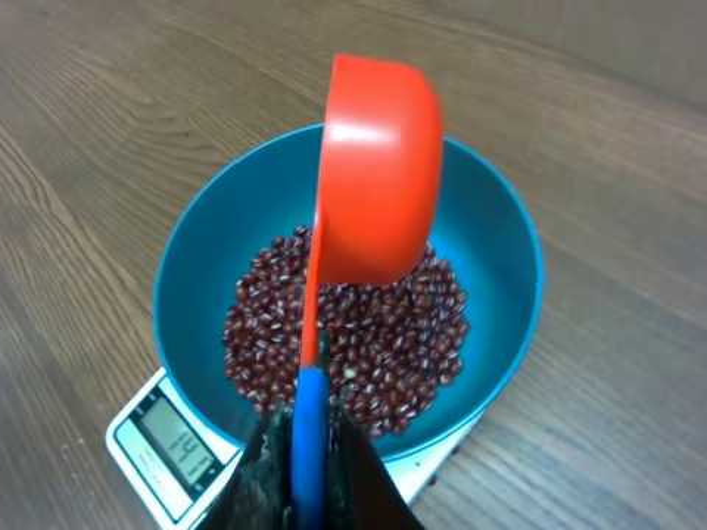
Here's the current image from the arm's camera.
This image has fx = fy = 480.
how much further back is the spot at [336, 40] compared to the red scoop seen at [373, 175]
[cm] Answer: The spot at [336, 40] is 33.3 centimeters farther back.
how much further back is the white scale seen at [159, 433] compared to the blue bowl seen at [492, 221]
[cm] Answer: The white scale seen at [159, 433] is 3.6 centimeters farther back.
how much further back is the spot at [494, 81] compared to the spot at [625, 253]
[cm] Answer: The spot at [494, 81] is 9.2 centimeters farther back.
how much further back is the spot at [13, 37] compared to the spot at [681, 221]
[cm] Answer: The spot at [13, 37] is 23.5 centimeters farther back.
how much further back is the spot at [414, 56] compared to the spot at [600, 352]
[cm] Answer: The spot at [414, 56] is 14.9 centimeters farther back.
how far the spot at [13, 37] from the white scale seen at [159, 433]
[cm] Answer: 55.0 centimeters or so.
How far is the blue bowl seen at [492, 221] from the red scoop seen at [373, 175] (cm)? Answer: About 12.6 centimeters apart.
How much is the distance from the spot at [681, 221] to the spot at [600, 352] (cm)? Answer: About 10.8 centimeters, straight-line.
